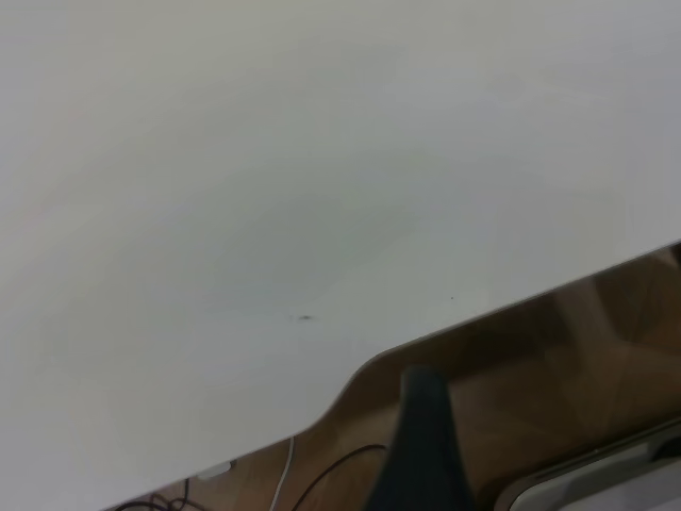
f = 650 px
- i need the depth for the spot at pixel (86, 68)
Tell me briefly.
- 41.4cm or so.
- Could you estimate how far the spot at pixel (366, 267) is from the camera? Tell me briefly.
- Estimated at 37.5cm.
- At what distance from the camera does the spot at pixel (120, 71) appear? Tell me briefly.
- Around 41.3cm.
- What distance separates the spot at pixel (384, 341) from the camera? Tell me briefly.
- About 36.1cm from the camera.
- So how far away from us is the spot at pixel (503, 34) in this picture? Tell me briefly.
- That's 41.2cm.
